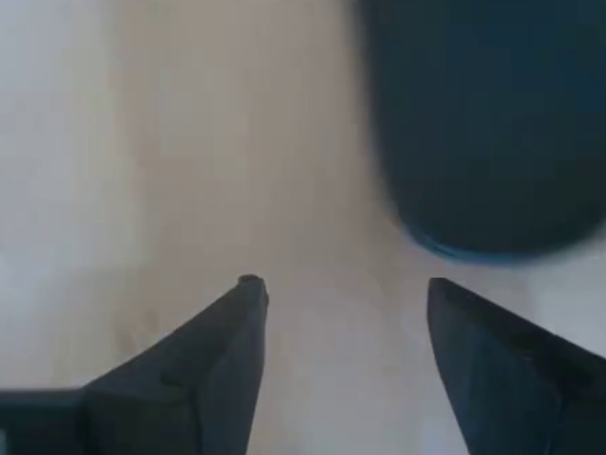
Query: Tell me the distance from the camera to the spot at (313, 454). (Unit: inches)
Result: 6.8 in
Query: Tell me the depth offset from the spot at (172, 337) to the spot at (520, 3). (Unit: inches)
Result: 3.1 in
Query: The spot at (366, 171) — depth? (Unit: inches)
Result: 6.4 in
Query: Need depth of the spot at (396, 377) from the camera. (Unit: inches)
Result: 6.5 in
Query: How far away from the viewer does the spot at (569, 263) sit? (Unit: inches)
Result: 6.0 in
Query: i need the depth for the spot at (202, 430)
(Unit: inches)
Result: 2.1 in
Query: Could you tell me how far apart the spot at (202, 430) and the spot at (313, 454) really are? (Unit: inches)
Result: 5.4 in
